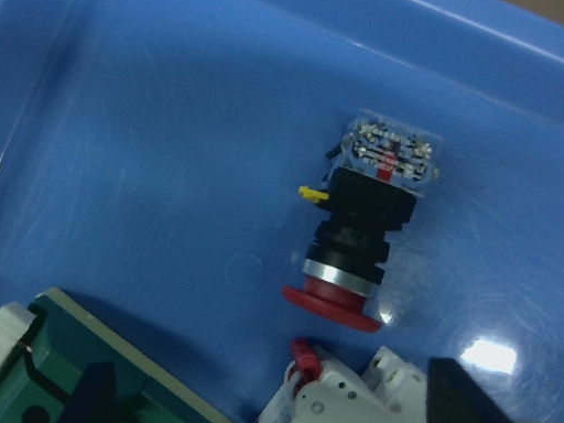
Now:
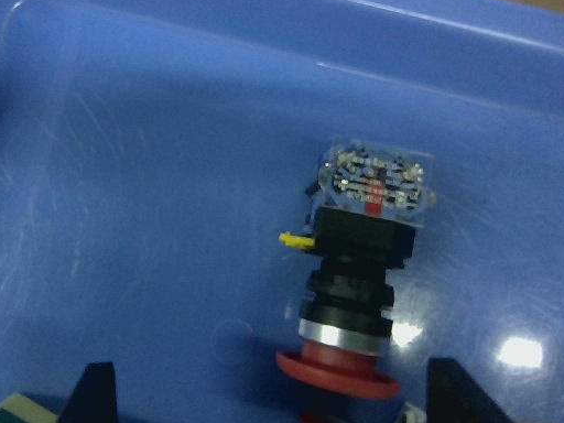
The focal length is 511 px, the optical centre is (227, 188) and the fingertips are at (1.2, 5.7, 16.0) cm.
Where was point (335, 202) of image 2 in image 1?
[352, 165]
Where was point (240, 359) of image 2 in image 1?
[248, 287]
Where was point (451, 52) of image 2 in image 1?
[473, 51]
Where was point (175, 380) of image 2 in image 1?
[191, 296]
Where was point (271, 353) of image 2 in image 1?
[276, 285]
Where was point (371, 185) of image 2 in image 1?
[385, 155]
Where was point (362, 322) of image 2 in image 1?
[359, 267]
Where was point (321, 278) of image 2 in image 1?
[329, 227]
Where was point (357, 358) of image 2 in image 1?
[350, 296]
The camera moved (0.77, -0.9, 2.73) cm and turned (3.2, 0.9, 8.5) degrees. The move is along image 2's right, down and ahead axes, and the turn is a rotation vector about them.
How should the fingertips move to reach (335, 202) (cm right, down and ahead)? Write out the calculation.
Match in image 1: (352, 165)
Lens distortion: small
With the camera's turn undone = (352, 165) rotated by (-3.2, -0.9, -8.5) degrees = (341, 176)
Disparity in y = 176 − 202 = -26 px
Pixels from centre = 176 − 188 = -12 px
Depth = (focal length × move down − pixels from centre × move ahead) / disparity = (511 × (-0.9) − (-12) × 2.73) / (-26) = (-459.9 − (-32.76)) / (-26) = -427.14 / (-26) = 16.4 cm
Right of the camera = (x − centre x) × depth / focal length = (335 − 227) × 16.4 / 511 = 3.5 cm
Down from the camera = (y − centre y) × depth / focal length = (202 − 188) × 16.4 / 511 = 0.4 cm
From the fingertips = (right, down, depth) − fingertips = (3.5, 0.4, 16.4) − (1.2, 5.7, 16.0) = (2.3, -5.3, 0.4) cm
Between the fingers? no
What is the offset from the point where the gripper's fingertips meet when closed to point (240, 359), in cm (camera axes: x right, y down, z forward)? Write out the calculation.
Match in image 1: (248, 287)
Lens distortion: small
With the camera's turn undone = (248, 287) rotated by (-3.2, -0.9, -8.5) degrees = (257, 313)
Disparity in y = 313 − 359 = -46 px
Pixels from centre = 313 − 188 = 125 px
Depth = (focal length × move down − pixels from centre × move ahead) / disparity = (511 × (-0.9) − 125 × 2.73) / (-46) = (-459.9 − 341.25) / (-46) = -801.15 / (-46) = 17.4 cm
Right of the camera = (x − centre x) × depth / focal length = (240 − 227) × 17.4 / 511 = 0.4 cm
Down from the camera = (y − centre y) × depth / focal length = (359 − 188) × 17.4 / 511 = 5.8 cm
From the fingertips = (right, down, depth) − fingertips = (0.4, 5.8, 17.4) − (1.2, 5.7, 16.0) = (-0.8, 0.1, 1.4) cm
Between the fingers? maybe
